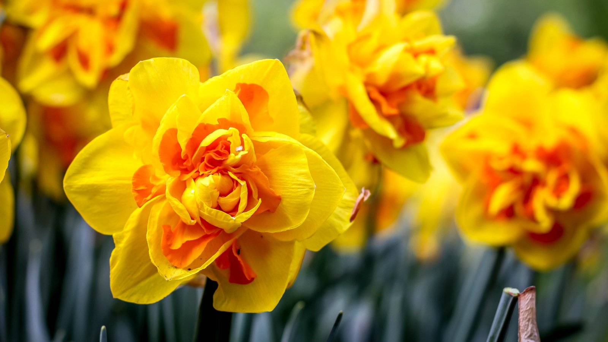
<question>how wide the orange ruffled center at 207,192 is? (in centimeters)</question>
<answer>5.1 centimeters.</answer>
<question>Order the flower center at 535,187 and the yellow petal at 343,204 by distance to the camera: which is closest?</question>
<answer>The yellow petal.</answer>
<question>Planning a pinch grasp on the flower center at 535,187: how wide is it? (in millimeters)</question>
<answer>54 millimeters.</answer>
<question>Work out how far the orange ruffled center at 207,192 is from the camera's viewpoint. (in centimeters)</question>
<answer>22.8 centimeters.</answer>
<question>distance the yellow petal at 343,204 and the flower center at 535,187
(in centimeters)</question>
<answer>15.5 centimeters.</answer>
